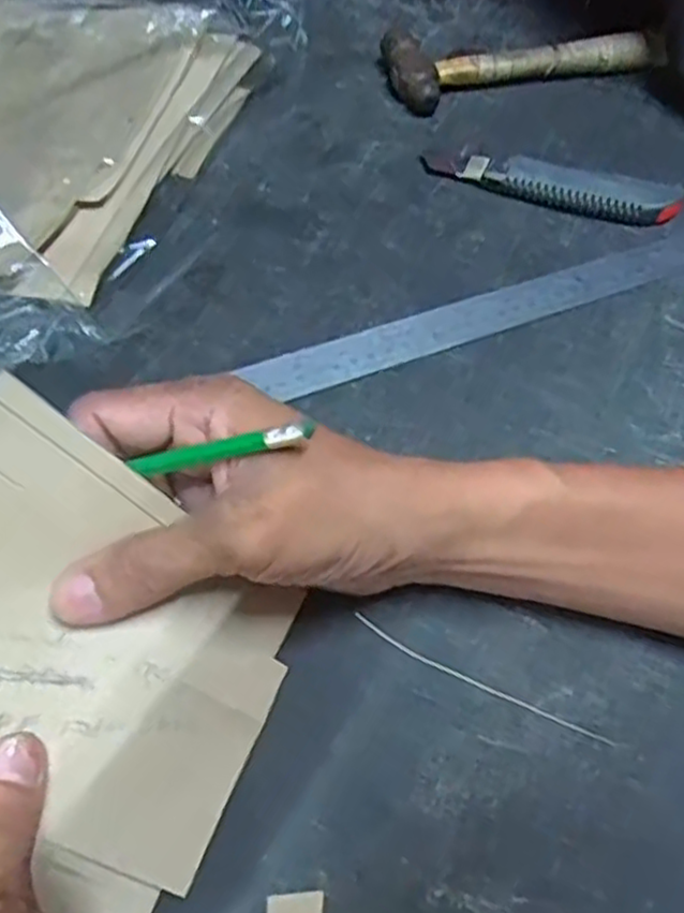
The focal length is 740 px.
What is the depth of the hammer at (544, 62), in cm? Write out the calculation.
Edges: (381, 58), (664, 62)
Physical size across the line of sight: about 20.6 cm
Apparent size = sqrt((664 - 381)^2 + (62 - 58)^2) = 283 px
Distance from the camera = focal length * physical size / apparent size = 740 * 20.6 / 283 = 53.9 cm
